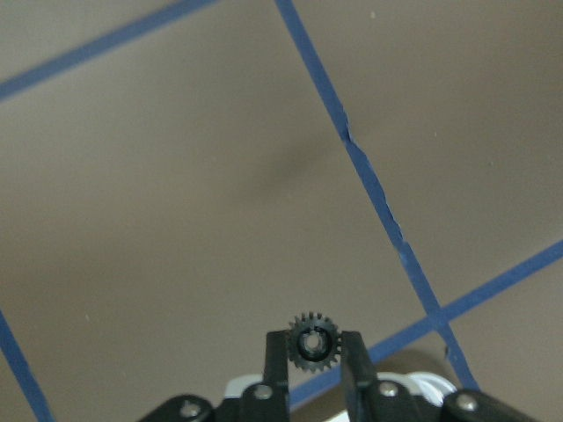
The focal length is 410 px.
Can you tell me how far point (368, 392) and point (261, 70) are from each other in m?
0.20

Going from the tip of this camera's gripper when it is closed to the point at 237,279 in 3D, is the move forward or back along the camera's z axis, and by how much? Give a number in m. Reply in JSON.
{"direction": "forward", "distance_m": 0.091}

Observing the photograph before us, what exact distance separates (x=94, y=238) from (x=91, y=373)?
0.08 meters

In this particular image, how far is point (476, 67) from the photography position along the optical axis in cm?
26.1

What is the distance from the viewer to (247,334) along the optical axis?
0.822 feet

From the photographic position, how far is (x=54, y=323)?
9.64 inches

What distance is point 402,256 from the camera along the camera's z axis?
0.841ft

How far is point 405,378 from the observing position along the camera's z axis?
24.2 cm

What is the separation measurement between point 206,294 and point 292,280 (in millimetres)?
53

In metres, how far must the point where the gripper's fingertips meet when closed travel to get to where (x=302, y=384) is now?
0.10

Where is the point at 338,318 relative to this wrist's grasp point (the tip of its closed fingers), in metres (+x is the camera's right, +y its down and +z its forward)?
(0.022, 0.009, 0.093)

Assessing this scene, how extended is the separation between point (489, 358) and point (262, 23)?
10.02 inches

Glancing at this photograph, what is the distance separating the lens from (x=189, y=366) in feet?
0.81

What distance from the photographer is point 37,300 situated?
0.803ft

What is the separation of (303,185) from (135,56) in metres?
0.13

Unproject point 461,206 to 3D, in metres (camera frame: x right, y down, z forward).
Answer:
(0.113, -0.003, 0.259)

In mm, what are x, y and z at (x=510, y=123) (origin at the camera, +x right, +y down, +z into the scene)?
(146, -56, 262)

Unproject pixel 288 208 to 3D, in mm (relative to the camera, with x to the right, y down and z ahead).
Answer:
(3, -1, 254)

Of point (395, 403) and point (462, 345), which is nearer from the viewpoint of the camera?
point (395, 403)

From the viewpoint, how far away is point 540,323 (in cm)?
26.0

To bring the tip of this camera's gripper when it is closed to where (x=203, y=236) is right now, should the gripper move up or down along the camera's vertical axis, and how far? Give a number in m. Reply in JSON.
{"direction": "up", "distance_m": 0.042}

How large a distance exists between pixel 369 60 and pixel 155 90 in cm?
13.5

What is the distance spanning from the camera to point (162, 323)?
24.8 cm

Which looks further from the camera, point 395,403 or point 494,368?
point 494,368
